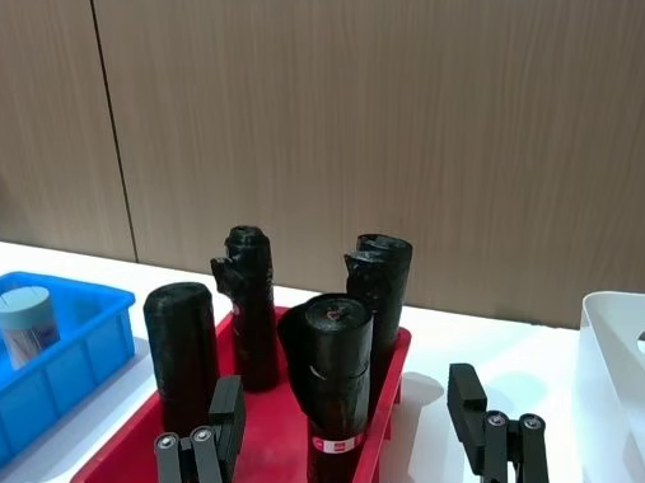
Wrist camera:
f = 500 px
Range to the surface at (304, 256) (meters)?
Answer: 0.669
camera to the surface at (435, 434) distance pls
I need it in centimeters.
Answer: 44.1
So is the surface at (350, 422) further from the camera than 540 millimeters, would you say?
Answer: no
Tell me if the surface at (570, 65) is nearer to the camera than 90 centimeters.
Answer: yes
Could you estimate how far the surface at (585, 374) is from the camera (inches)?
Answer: 15.5
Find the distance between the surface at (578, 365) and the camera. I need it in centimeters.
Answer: 42.6
